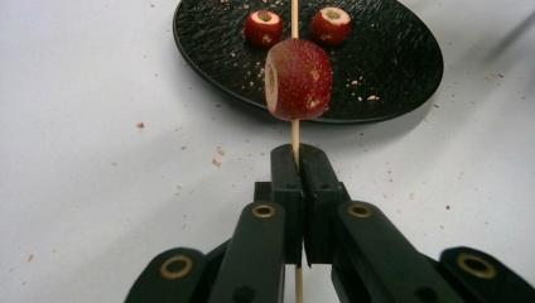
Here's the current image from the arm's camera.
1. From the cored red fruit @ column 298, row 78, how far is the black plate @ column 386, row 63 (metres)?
0.167 metres
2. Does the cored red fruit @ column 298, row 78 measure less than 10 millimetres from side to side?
no
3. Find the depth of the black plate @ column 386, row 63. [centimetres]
21.5 centimetres
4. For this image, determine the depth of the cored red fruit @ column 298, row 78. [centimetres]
8.0 centimetres
